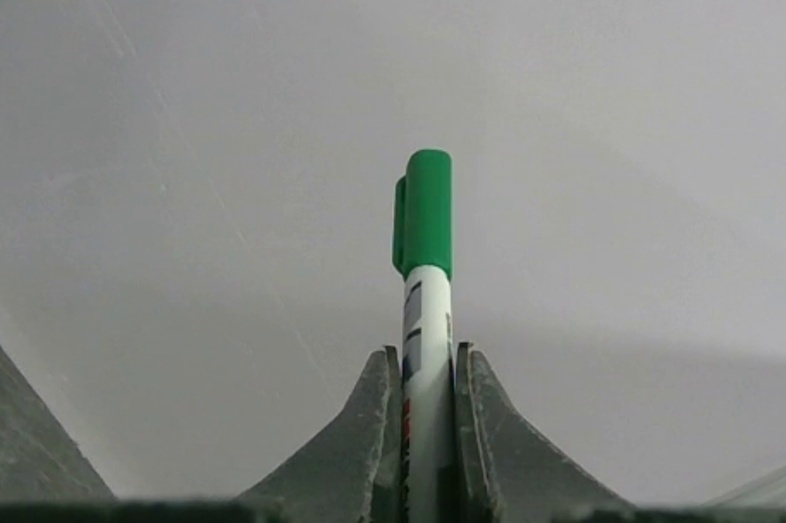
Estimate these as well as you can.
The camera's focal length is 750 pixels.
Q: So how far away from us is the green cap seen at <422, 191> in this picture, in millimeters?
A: The camera is 176 millimeters from the green cap seen at <422, 191>.
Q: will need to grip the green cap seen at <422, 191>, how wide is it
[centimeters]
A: Maybe 1.3 centimeters.
